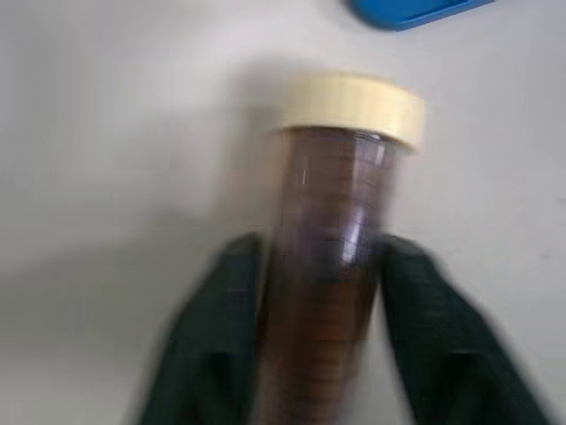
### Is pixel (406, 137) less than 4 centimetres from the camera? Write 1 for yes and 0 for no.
0

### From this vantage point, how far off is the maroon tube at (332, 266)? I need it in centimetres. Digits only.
8.0

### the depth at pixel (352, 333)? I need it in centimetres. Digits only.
8.4

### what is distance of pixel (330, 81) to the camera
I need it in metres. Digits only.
0.077

